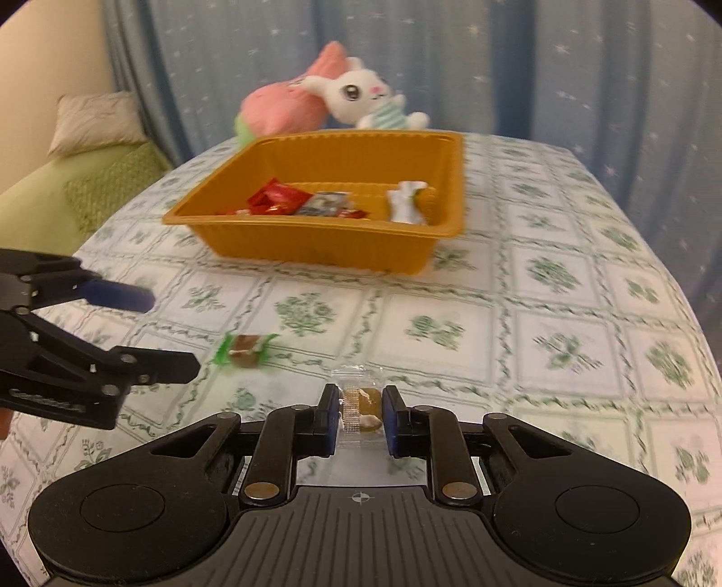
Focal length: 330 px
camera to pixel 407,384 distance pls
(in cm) 20.6
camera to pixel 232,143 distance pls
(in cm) 68.2
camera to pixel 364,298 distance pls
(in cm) 26.5
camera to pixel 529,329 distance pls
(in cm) 22.7
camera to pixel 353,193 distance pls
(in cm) 38.6
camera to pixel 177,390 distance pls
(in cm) 21.5
